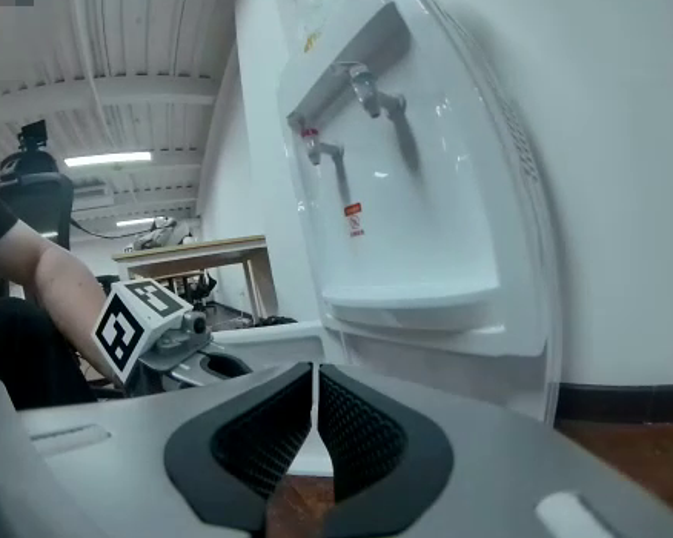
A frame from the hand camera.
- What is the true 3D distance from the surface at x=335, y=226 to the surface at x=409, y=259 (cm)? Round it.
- Just about 13 centimetres.
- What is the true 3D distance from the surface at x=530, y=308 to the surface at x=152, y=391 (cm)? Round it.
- Just about 31 centimetres.
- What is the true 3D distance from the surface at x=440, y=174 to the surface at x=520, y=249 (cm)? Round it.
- Just about 10 centimetres.
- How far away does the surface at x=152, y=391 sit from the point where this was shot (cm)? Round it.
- Looks like 16 centimetres.
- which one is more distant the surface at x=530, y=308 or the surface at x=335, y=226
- Looks like the surface at x=335, y=226.
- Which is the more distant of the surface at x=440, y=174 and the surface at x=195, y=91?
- It would be the surface at x=195, y=91.
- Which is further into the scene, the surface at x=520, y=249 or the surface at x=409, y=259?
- The surface at x=409, y=259 is further.
